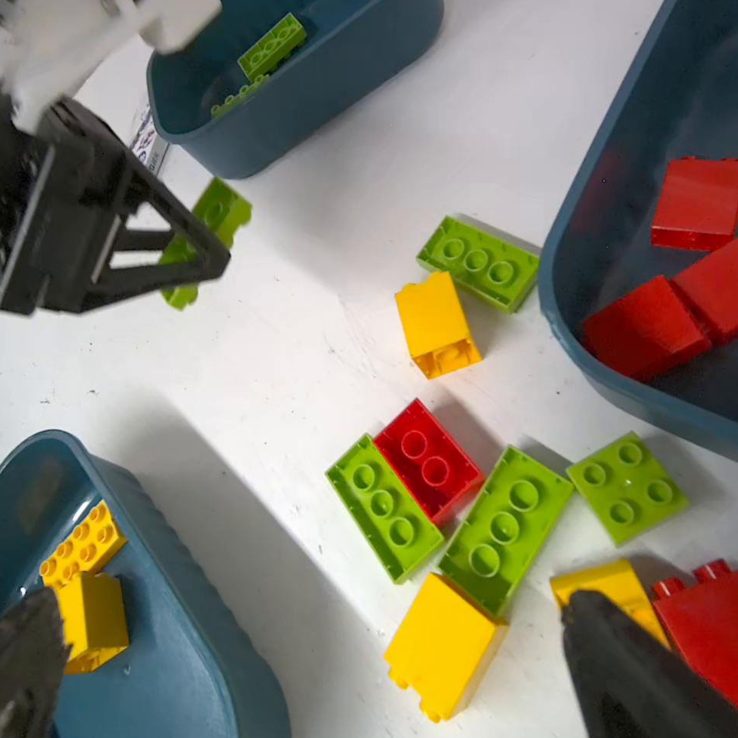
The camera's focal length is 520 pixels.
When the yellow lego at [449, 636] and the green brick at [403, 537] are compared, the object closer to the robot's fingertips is the yellow lego.
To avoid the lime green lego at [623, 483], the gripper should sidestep left.
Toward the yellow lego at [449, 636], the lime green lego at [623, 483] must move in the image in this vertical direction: down.
